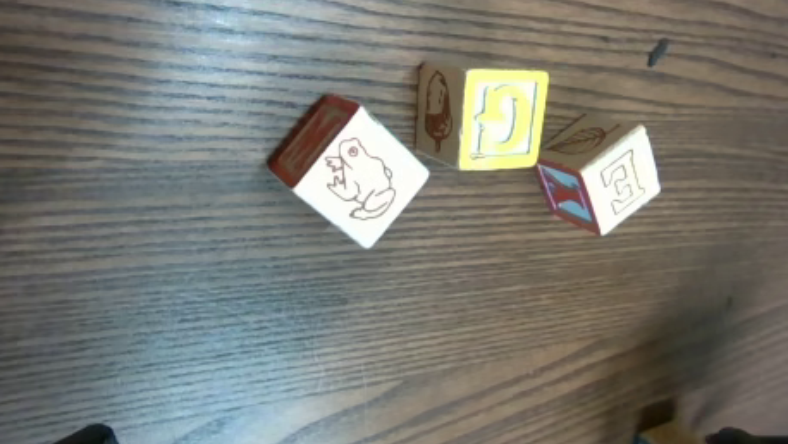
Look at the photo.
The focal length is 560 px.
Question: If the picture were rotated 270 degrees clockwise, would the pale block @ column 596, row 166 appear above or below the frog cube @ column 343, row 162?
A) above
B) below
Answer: A

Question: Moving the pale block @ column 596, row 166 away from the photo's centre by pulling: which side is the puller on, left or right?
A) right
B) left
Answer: A

